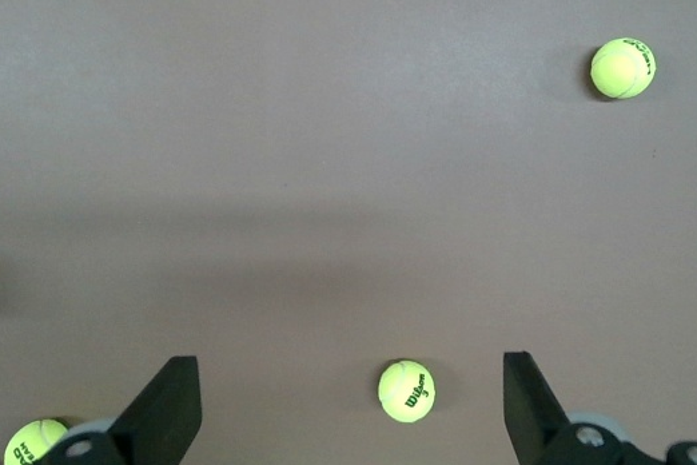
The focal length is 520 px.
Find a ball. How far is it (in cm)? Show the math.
Position in the image: (405, 390)
Edge pixels: (406, 361), (406, 422)
Apparent size = 422 - 361 = 61 px
Actual size ≈ 6.9 cm
Distance = focal length * actual size / apparent size = 520 * 6.9 / 61 = 58.8 cm
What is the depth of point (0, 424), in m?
0.671
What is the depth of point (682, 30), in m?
0.610
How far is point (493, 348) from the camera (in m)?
0.653
